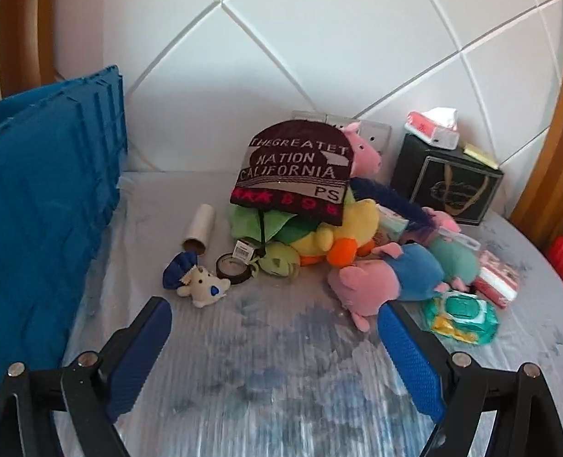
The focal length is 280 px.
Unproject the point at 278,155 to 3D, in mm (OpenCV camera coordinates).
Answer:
(-4, -114, 429)

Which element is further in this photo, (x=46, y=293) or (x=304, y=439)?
(x=304, y=439)

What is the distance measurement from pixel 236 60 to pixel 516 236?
93.7 cm

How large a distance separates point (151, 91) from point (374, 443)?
2.604ft

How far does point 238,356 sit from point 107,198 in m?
0.32

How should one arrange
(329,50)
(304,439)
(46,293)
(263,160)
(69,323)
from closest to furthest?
(46,293) → (304,439) → (69,323) → (263,160) → (329,50)

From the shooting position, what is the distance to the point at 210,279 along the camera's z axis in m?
0.39

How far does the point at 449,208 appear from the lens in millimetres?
619

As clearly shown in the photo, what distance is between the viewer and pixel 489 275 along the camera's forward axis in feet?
1.47

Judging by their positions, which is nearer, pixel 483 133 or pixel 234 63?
pixel 234 63

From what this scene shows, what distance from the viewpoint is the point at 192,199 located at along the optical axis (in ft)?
2.00

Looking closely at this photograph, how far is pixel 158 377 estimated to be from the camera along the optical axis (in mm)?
301

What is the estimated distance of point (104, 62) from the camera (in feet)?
1.63

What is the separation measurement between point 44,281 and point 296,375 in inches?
12.70

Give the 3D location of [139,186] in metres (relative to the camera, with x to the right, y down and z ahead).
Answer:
(-0.349, -0.104, 0.630)

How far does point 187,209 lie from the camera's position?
1.906ft

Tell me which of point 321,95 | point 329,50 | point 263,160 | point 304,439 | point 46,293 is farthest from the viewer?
point 321,95

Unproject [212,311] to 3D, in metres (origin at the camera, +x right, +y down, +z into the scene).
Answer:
(-0.101, 0.123, 0.396)

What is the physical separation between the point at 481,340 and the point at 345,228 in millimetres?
312

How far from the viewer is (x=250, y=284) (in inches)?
17.49

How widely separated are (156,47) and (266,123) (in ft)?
1.07

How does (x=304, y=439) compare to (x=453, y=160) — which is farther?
(x=453, y=160)

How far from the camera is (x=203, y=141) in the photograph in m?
0.67
